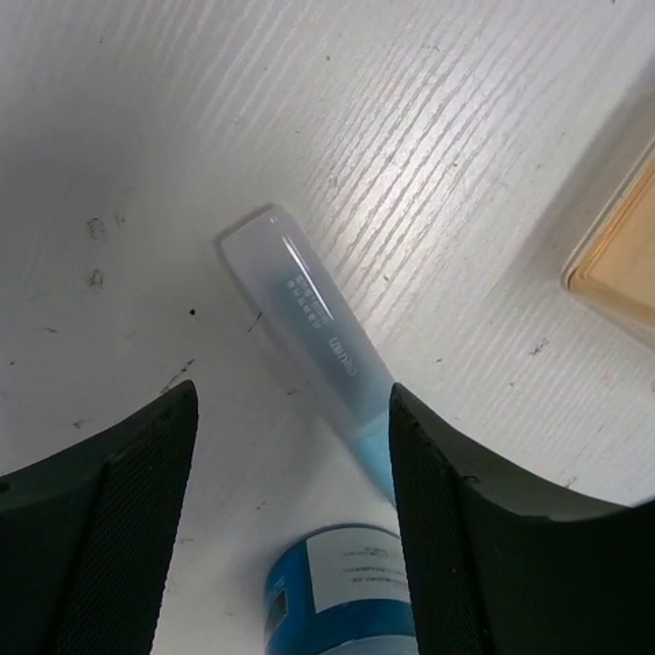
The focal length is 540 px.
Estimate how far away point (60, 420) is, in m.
0.178
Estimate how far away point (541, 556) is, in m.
0.050
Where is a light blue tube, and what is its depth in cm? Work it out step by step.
Location: (310, 325)
Edges: (302, 371), (363, 332)
Span in the image = sqrt((363 - 302)**2 + (371 - 332)**2) = 72 px
True span ~ 2.4 cm
Distance = focal length * true span / span in the image = 540 * 2.4 / 72 = 18.0 cm
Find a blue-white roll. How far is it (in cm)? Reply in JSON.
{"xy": [340, 603], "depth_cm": 16.7}
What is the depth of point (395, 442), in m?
0.133
